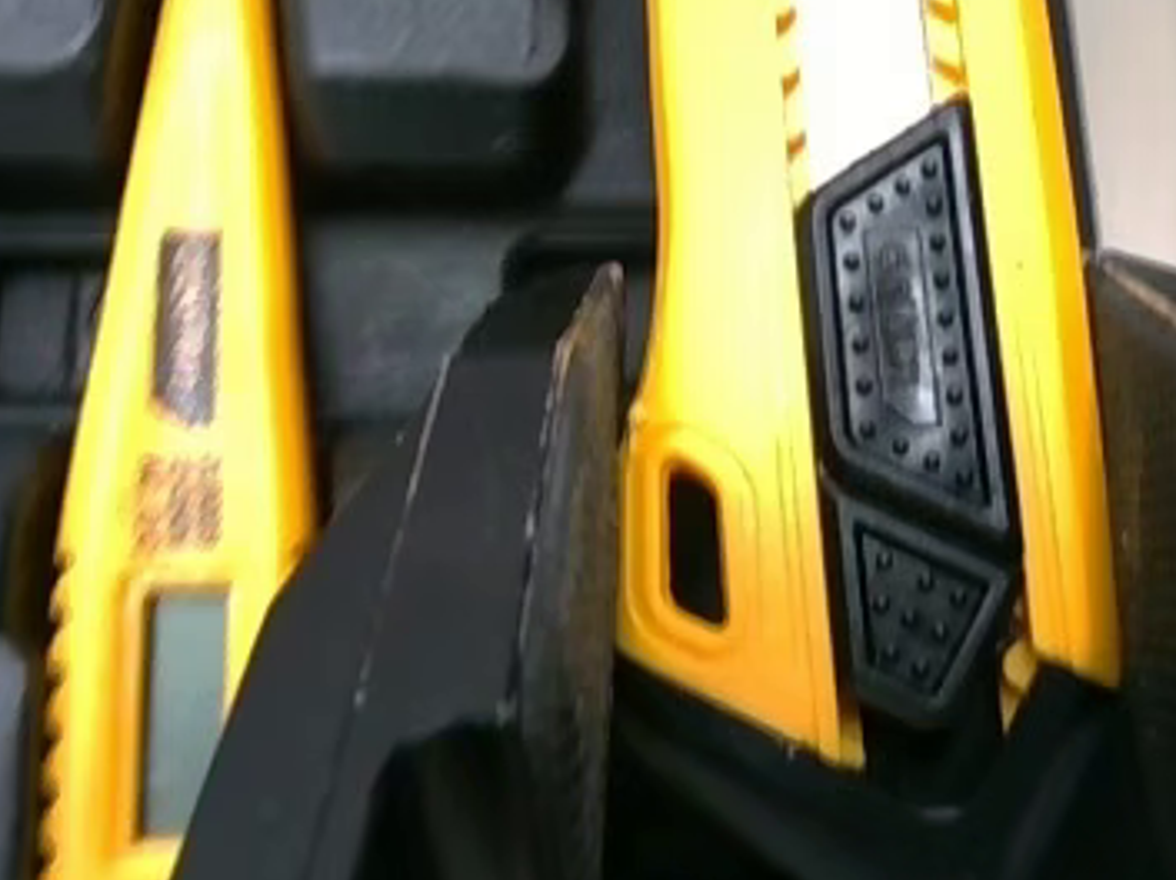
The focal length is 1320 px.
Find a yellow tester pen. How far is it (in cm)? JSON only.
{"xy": [188, 528], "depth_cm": 9.0}
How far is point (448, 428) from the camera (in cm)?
7.2
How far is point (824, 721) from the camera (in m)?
0.09
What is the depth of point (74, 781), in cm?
8.4
